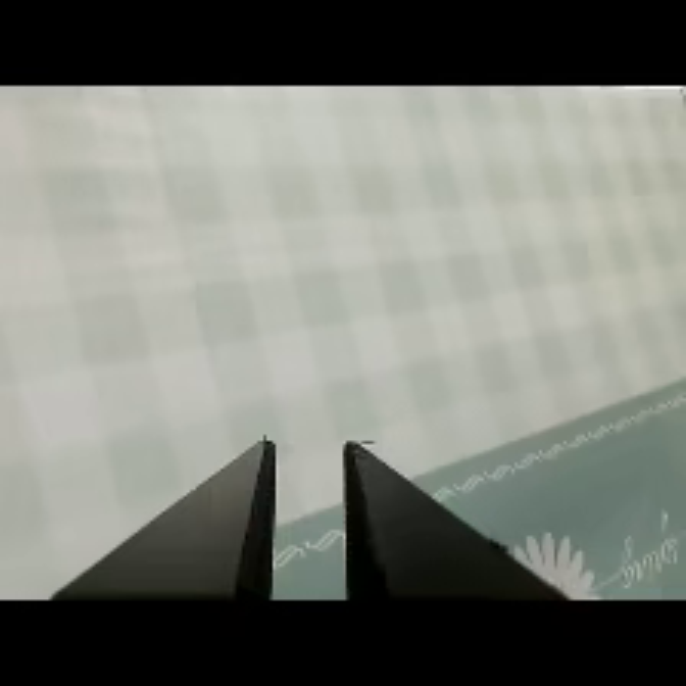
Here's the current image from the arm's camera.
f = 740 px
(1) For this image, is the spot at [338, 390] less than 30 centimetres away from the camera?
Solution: no
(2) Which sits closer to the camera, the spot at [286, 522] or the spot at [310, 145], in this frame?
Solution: the spot at [286, 522]
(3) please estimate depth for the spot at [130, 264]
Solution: It's 44.1 centimetres away.
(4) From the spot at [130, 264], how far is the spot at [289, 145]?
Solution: I get 16.0 centimetres.
